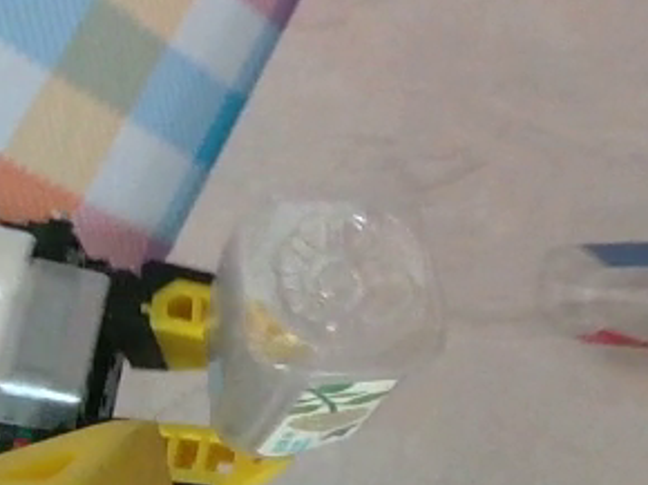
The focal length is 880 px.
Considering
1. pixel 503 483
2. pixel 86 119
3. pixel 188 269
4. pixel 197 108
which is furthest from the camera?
pixel 197 108

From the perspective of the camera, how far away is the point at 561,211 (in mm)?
580

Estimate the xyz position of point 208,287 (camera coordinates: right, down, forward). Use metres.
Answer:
(-0.043, 0.016, 0.351)

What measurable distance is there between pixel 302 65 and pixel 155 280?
54.7 cm

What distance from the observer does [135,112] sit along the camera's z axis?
0.892m

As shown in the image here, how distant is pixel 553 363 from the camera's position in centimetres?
53.9

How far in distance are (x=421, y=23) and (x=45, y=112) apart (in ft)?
1.158

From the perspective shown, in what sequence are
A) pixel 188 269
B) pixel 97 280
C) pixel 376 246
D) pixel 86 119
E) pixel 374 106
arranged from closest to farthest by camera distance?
pixel 376 246 < pixel 97 280 < pixel 188 269 < pixel 374 106 < pixel 86 119

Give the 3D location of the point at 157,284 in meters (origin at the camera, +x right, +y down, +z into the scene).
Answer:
(-0.061, 0.015, 0.345)

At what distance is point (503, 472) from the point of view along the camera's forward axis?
1.752ft

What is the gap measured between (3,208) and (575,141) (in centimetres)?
51.6

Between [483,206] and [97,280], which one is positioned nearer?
[97,280]

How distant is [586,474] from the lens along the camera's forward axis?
19.56 inches

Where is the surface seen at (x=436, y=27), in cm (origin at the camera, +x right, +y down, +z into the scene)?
(9.8, -18.7, 74.6)

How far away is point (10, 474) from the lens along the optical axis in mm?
85

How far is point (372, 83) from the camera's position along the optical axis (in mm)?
773

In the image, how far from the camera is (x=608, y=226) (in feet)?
1.804

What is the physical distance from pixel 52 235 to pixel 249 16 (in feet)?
2.323

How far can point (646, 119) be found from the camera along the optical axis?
0.561m

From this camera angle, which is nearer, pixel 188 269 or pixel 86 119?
pixel 188 269

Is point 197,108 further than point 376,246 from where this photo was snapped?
Yes

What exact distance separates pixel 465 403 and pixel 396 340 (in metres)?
0.344

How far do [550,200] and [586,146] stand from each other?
45mm
